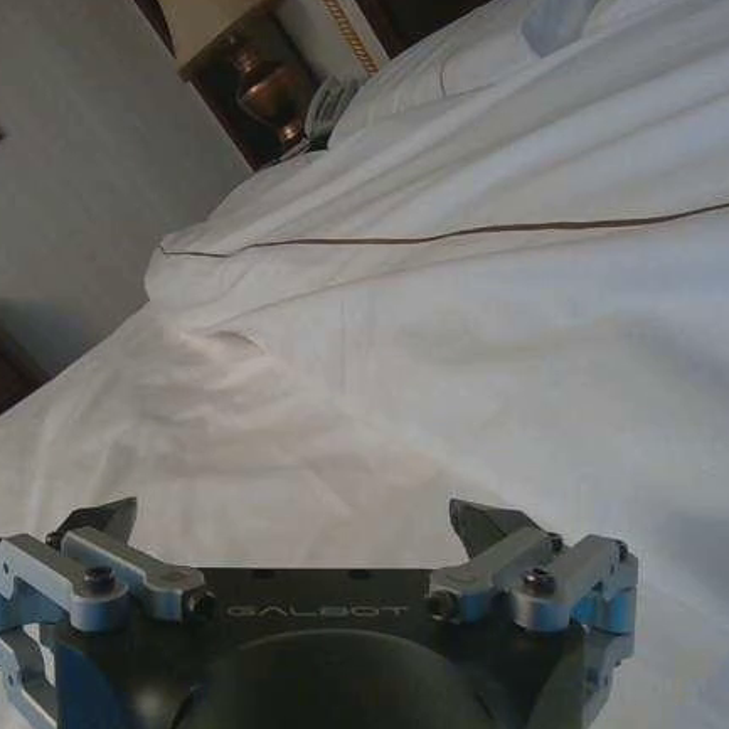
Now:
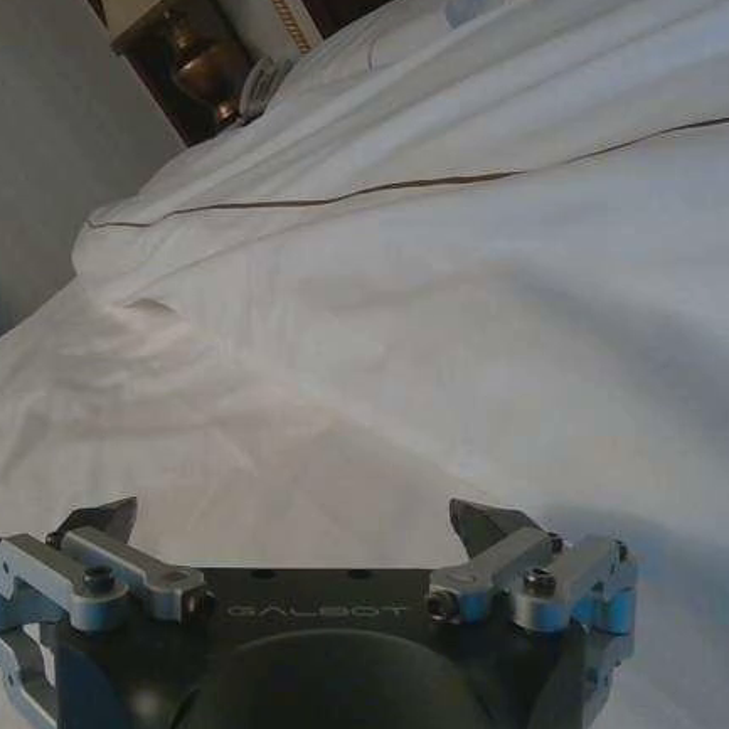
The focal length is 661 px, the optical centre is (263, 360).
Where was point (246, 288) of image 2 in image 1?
[340, 330]
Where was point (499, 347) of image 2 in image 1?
[632, 411]
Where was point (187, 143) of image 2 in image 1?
[254, 167]
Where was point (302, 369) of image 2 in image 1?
[404, 417]
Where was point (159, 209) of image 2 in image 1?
[236, 241]
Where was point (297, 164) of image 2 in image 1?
[384, 199]
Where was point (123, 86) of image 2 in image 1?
[189, 110]
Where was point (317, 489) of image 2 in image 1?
[425, 544]
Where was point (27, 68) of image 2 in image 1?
[97, 96]
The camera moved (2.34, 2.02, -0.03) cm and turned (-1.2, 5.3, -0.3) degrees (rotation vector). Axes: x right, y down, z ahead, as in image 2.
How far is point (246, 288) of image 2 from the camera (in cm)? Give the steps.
In image 1: (340, 330)
Lens distortion: small
Without the rotation = (340, 330) rotated by (1.2, -5.3, 0.3) degrees = (279, 317)
Parallax in x = 279 - 246 = 33 px
Pixels from centre = 279 - 263 = 16 px
Depth = (focal length * move right - pixels from centre * move ahead) / parallax = (661 * 2.34 - 16 * (-0.03)) / 33 = (1546.74 - (-0.48)) / 33 = 1547.22 / 33 = 46.9 cm
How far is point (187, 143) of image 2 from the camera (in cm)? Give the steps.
In image 1: (254, 167)
Lens distortion: small
Without the rotation = (254, 167) rotated by (1.2, -5.3, 0.3) degrees = (193, 151)
Parallax in y = 151 - 143 = 8 px, too small to triangulate
Estimated depth ≈ 336.7 cm
